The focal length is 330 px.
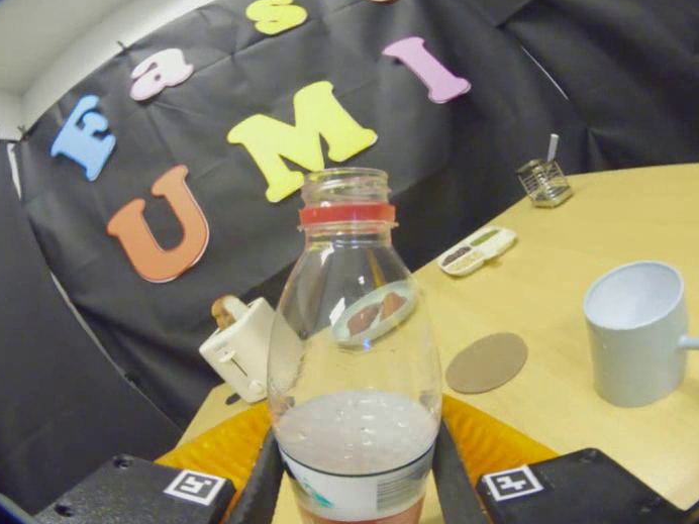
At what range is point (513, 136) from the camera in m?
0.87

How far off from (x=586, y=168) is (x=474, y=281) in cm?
83.4

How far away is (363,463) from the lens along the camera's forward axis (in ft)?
0.28

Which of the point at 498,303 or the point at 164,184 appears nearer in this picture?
the point at 498,303

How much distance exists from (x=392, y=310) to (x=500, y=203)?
934mm

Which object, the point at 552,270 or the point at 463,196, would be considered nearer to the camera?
the point at 552,270

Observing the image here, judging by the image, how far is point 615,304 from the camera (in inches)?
6.54

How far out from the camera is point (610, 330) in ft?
0.48

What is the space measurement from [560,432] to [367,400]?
193 mm

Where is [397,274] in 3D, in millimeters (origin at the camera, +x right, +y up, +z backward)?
(15, -4, -100)

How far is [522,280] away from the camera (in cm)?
44.2

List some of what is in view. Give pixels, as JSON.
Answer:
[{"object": "smooth pale wood-grain table", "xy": [658, 207]}, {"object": "wire-mesh metal holder", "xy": [543, 182]}]

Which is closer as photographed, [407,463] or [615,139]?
[407,463]

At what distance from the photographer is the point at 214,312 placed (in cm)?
64.2

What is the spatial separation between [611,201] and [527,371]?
1.528 feet

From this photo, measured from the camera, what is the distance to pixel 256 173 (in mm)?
843

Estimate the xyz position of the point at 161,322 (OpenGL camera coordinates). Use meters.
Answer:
(-0.557, -0.205, -0.830)

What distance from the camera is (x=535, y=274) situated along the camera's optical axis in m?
0.43
